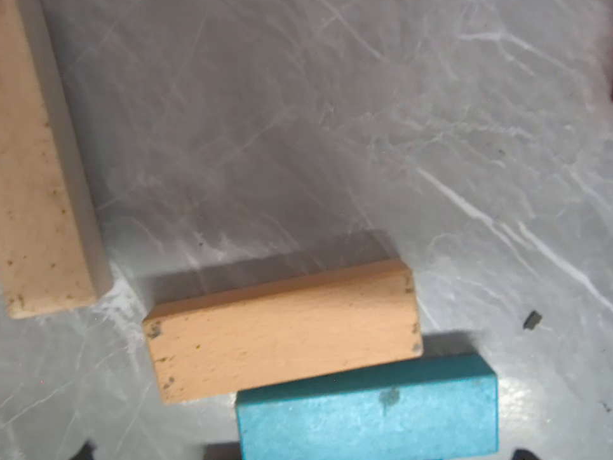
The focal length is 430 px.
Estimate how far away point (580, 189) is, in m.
0.147
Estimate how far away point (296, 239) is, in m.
0.149
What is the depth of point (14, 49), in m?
0.121
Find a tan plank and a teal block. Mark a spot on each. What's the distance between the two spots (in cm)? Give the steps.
Tan plank: pixel (325, 323), depth ≈ 14.0 cm
Teal block: pixel (414, 410), depth ≈ 14.6 cm
Offset across the image ≈ 4.3 cm
Depth offset = 14.6 − 14.0 = 0.6 cm
Total distance = √(offset across the image² + depth offset²) = √(4.3² + 0.6²) = 4.3 cm
